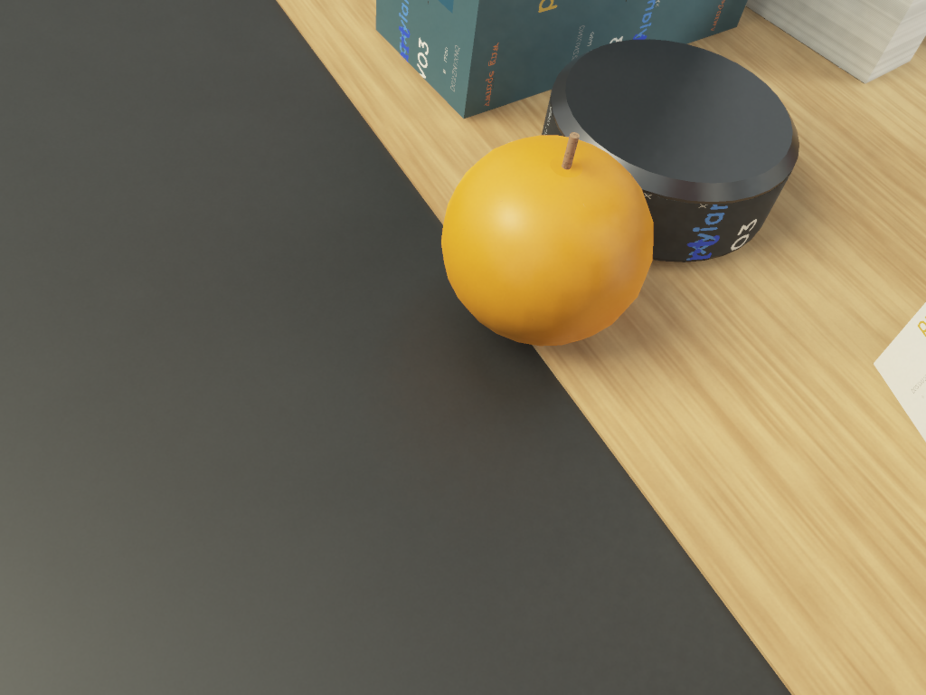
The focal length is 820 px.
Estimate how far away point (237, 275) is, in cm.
25.6
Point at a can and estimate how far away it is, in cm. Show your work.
Location: (682, 138)
Opposite edges: (600, 47), (760, 228)
Size in pixels = √((760 - 600)² + (228 - 47)²) = 242 px
Real size ≈ 8.5 cm
Depth = focal length × real size / size in pixels = 820 × 8.5 / 242 = 28.8 cm
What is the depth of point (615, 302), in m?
0.221
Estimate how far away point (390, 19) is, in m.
0.328
